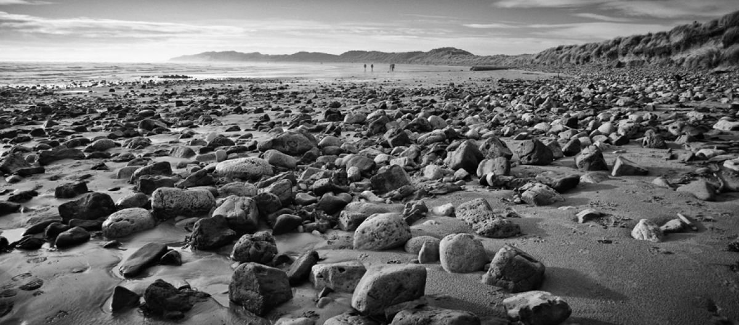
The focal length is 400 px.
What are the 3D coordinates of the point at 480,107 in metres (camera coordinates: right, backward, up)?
(2.58, -9.27, 1.29)

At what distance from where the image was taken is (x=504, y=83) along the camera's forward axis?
18.8 meters

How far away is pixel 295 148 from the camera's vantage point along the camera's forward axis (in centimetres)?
539

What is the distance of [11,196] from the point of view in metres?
3.69

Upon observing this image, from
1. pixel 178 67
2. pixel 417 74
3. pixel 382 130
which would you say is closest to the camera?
pixel 382 130

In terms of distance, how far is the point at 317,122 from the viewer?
8133 millimetres

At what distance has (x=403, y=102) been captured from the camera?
10.9m

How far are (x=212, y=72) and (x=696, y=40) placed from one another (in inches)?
1615

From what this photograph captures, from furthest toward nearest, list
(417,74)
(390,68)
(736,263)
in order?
(390,68), (417,74), (736,263)

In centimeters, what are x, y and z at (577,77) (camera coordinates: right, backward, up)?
(1116, -2131, 455)

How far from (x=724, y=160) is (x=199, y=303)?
4501 mm

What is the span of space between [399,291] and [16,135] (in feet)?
27.9

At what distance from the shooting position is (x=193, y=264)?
256cm

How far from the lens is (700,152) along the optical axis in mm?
3863

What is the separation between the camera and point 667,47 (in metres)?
27.7

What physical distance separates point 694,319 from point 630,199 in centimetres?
153

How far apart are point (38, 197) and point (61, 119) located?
696 cm

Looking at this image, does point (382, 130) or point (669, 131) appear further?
point (382, 130)

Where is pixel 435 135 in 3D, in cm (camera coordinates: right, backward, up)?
(90, -543, 37)

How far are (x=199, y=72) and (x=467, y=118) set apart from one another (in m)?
40.1

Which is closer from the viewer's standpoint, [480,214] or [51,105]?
[480,214]

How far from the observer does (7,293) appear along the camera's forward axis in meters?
2.20

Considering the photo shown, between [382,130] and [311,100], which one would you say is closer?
[382,130]
